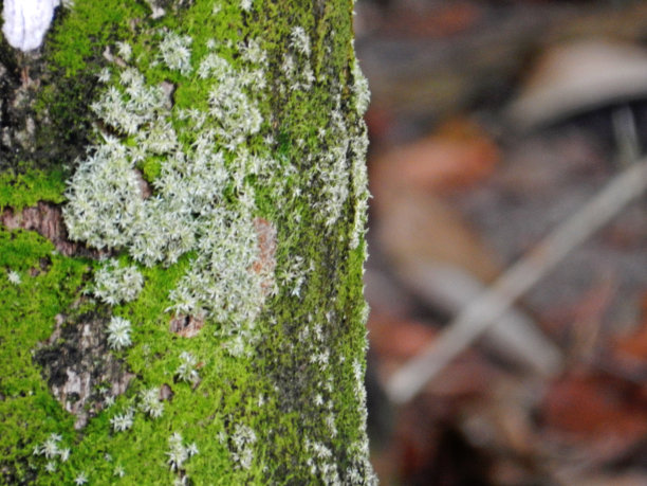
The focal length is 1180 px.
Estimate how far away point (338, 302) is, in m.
0.40
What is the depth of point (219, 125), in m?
0.35
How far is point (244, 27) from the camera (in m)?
0.36
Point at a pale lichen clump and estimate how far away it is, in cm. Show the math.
Location: (180, 183)
Opposite edges: (163, 31), (195, 315)
Apparent size = sqrt((195 - 163)**2 + (315 - 31)**2) = 286 px
Physical size ~ 8.5 cm
Distance from the camera = focal length * physical size / apparent size = 1180 * 8.5 / 286 = 35.1 cm
